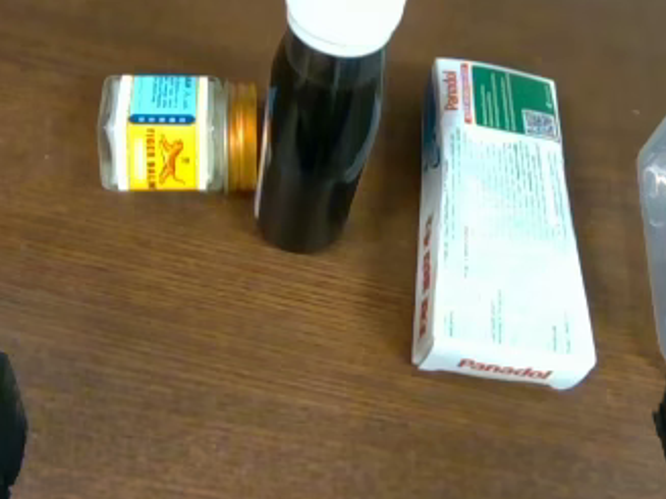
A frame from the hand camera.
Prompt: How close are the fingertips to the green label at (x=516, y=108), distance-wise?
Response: 7.1 in

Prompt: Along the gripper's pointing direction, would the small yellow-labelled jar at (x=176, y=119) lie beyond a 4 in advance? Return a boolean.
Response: True

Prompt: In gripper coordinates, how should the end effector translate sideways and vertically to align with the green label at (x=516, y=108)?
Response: Right 2.6 in, then down 1.0 in

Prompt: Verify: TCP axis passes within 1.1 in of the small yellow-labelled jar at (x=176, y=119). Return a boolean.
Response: False

